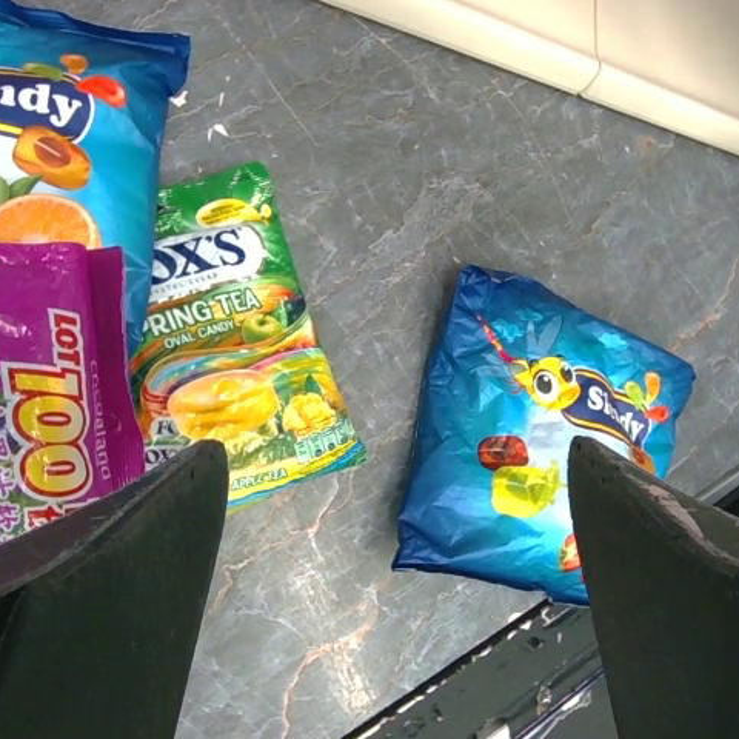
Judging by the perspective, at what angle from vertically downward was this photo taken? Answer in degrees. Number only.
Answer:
26
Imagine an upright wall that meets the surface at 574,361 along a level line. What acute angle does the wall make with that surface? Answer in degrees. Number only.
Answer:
80
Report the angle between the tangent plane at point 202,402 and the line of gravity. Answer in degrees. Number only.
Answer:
87
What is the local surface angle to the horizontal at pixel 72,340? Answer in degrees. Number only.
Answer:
40
